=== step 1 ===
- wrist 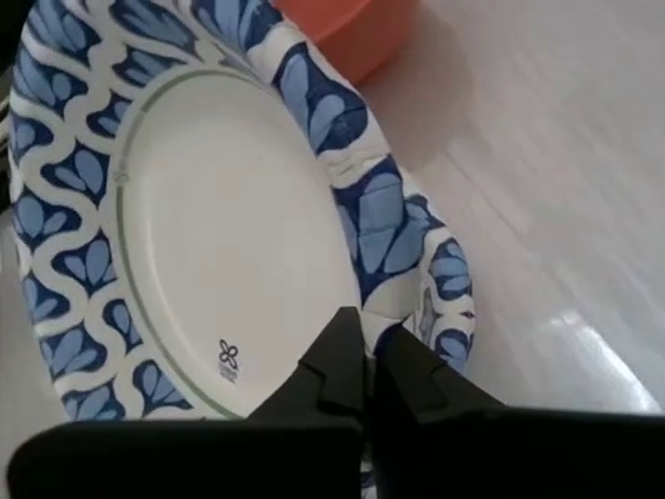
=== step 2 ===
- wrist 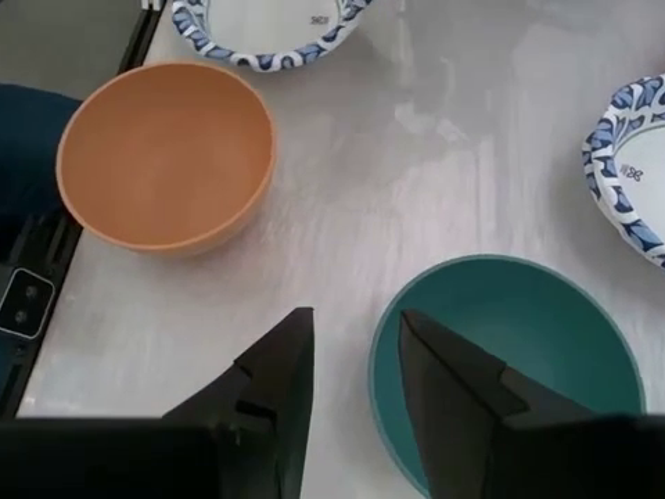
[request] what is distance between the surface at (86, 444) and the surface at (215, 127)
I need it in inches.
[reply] 14.1
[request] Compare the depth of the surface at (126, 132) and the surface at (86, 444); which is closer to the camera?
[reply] surface at (86, 444)
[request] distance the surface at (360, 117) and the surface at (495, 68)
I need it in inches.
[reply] 5.5
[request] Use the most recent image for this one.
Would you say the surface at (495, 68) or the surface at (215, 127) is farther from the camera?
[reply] surface at (495, 68)
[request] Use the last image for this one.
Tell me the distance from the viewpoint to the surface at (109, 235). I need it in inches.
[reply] 12.0
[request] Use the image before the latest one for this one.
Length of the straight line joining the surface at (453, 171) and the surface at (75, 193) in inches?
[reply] 7.6
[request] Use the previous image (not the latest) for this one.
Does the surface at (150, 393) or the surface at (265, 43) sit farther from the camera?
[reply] surface at (150, 393)
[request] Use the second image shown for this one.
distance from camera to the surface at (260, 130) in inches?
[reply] 13.0
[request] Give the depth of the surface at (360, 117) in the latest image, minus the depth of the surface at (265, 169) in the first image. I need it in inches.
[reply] 10.1
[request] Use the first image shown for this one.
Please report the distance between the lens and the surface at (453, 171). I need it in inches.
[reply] 10.2
